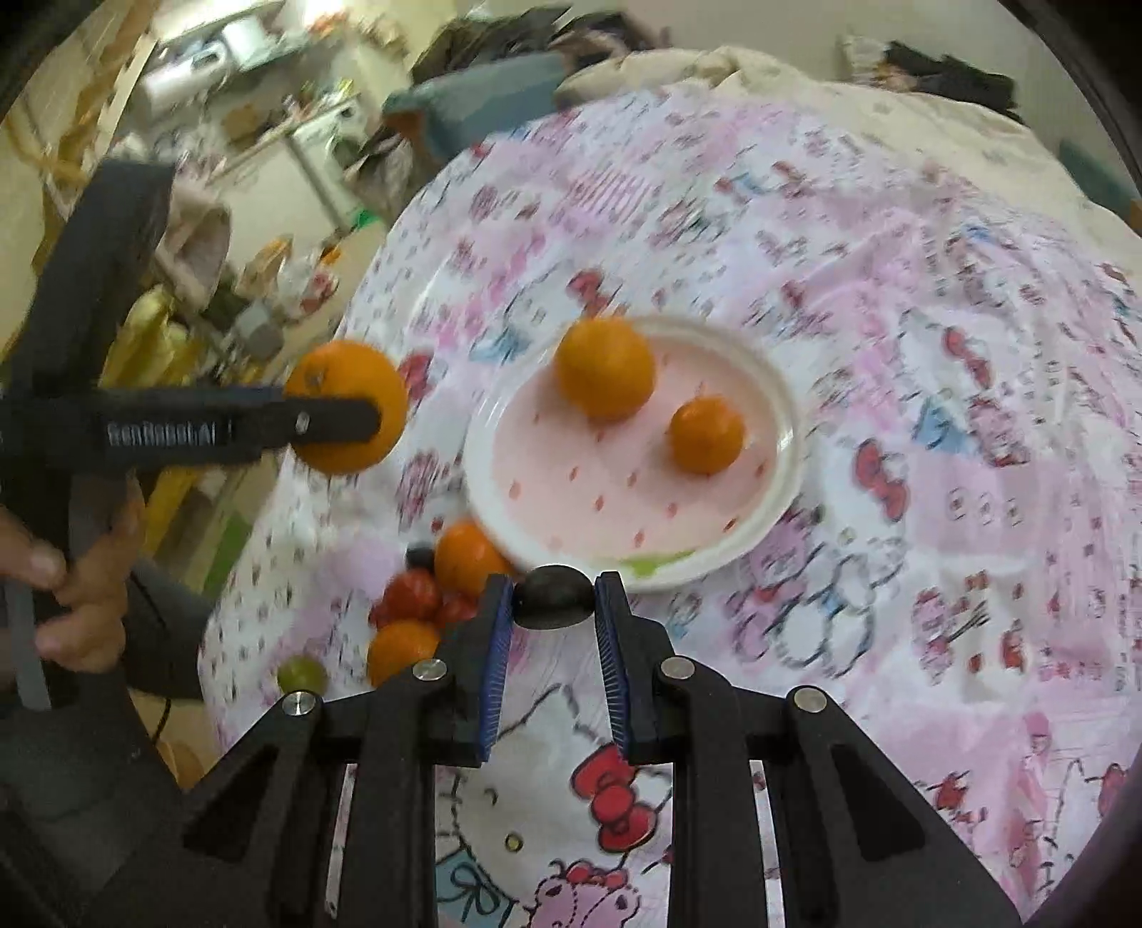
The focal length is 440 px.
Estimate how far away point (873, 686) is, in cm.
14.9
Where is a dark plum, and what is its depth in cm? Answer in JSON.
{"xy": [555, 594], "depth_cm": 11.9}
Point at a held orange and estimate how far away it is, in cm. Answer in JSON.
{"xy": [360, 370], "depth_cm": 16.7}
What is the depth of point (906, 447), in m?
0.20
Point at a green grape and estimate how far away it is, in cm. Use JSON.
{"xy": [302, 675], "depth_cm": 20.1}
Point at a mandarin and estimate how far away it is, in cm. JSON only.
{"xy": [402, 648], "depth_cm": 19.7}
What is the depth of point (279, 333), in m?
1.57
